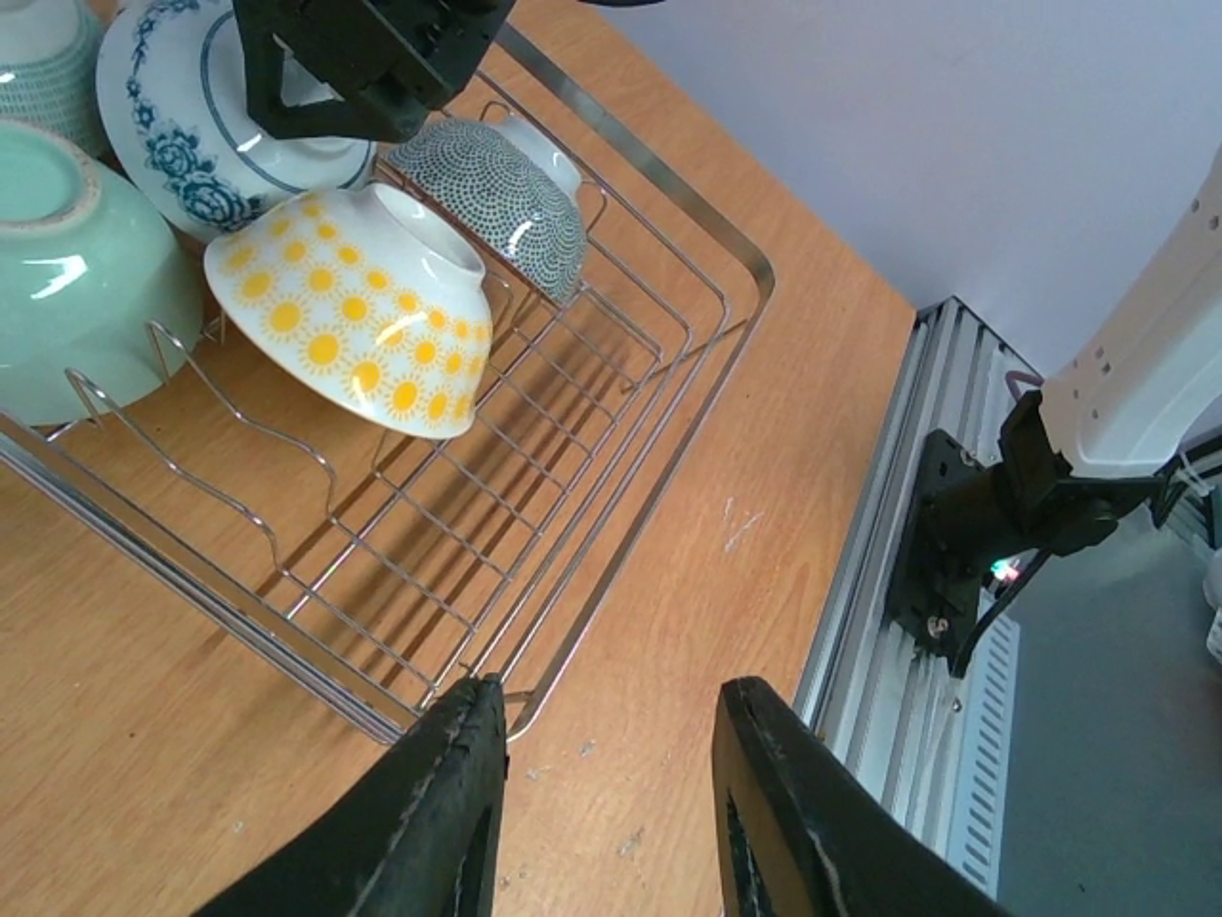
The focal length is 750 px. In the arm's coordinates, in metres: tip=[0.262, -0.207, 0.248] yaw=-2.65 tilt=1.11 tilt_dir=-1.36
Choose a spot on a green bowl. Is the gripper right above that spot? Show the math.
Green bowl: at (96, 266)
Going straight down, the gripper lands at: (295, 857)
Error right in the picture ~ -0.118 m
Error up in the picture ~ 0.167 m
Picture right, in the arm's axes = (cos(yaw), sin(yaw)) = (cos(-2.65), sin(-2.65)) = (-0.882, -0.472)
Picture up, in the arm's axes = (-sin(yaw), cos(yaw)) = (0.472, -0.882)
Move = error right * picture right + error up * picture up = -0.118 * (-0.882, -0.472) + 0.167 * (0.472, -0.882) = (0.183, -0.092) m
Target = tip + move = (0.262, -0.207) + (0.183, -0.092) = (0.445, -0.299) m
Length of the move = sqrt(0.183**2 + (-0.092)**2) = 0.205 m
Lined up (within 0.02 m)? 0.205 >= 0.02, so no
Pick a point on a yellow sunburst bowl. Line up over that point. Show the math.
Yellow sunburst bowl: at (354, 287)
Going straight down, the gripper lands at: (295, 857)
Error right in the picture ~ -0.037 m, ignoring height (the point only appears right of the landing spot because of the viewpoint)
Error up in the picture ~ 0.163 m
Picture right, in the arm's axes = (cos(yaw), sin(yaw)) = (cos(-2.65), sin(-2.65)) = (-0.882, -0.472)
Picture up, in the arm's axes = (-sin(yaw), cos(yaw)) = (0.472, -0.882)
Move = error right * picture right + error up * picture up = -0.037 * (-0.882, -0.472) + 0.163 * (0.472, -0.882) = (0.110, -0.126) m
Target = tip + move = (0.262, -0.207) + (0.110, -0.126) = (0.372, -0.333) m
Length of the move = sqrt(0.110**2 + (-0.126)**2) = 0.167 m
Lined up to begin with (within 0.02 m)? 0.167 >= 0.02, so no
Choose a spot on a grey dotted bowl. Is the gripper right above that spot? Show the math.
Grey dotted bowl: at (455, 161)
Going straight down, the gripper lands at: (295, 857)
Error right in the picture ~ -0.011 m, ignoring height (the point only appears right of the landing spot because of the viewpoint)
Error up in the picture ~ 0.260 m
Picture right, in the arm's axes = (cos(yaw), sin(yaw)) = (cos(-2.65), sin(-2.65)) = (-0.882, -0.472)
Picture up, in the arm's axes = (-sin(yaw), cos(yaw)) = (0.472, -0.882)
Move = error right * picture right + error up * picture up = -0.011 * (-0.882, -0.472) + 0.260 * (0.472, -0.882) = (0.132, -0.224) m
Target = tip + move = (0.262, -0.207) + (0.132, -0.224) = (0.394, -0.431) m
Length of the move = sqrt(0.132**2 + (-0.224)**2) = 0.260 m
Lined up (within 0.02 m)? 0.260 >= 0.02, so no
